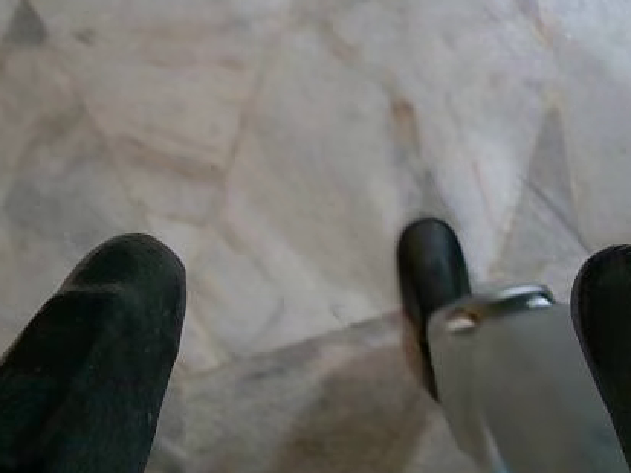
[INFO] the surface at column 463, row 247 → the surface at column 69, row 293 length (m): 0.592
[INFO] distance camera to the surface at column 69, row 293 (m): 0.079
[INFO] the surface at column 489, row 168 depth (from camera) (m): 0.633
[INFO] camera-to-surface at column 339, row 258 distance (m): 0.657
